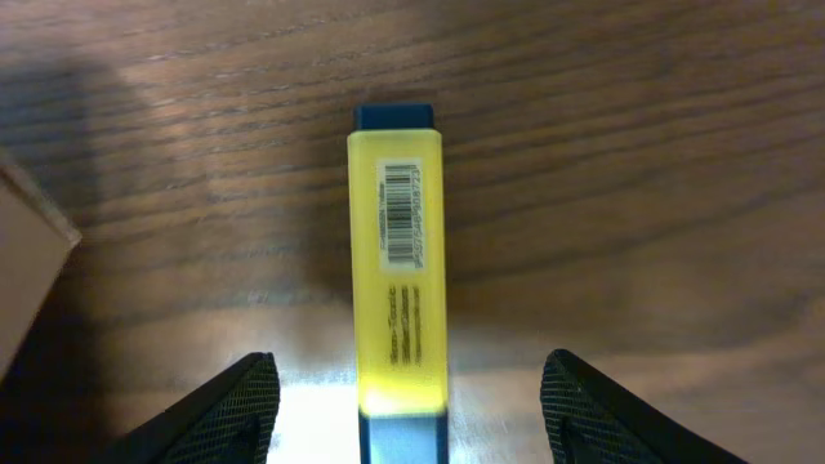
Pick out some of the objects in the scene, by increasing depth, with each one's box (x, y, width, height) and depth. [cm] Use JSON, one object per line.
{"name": "brown cardboard box", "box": [0, 153, 80, 226], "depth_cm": 10.2}
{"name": "yellow rectangular box", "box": [348, 128, 101, 336], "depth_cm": 10.9}

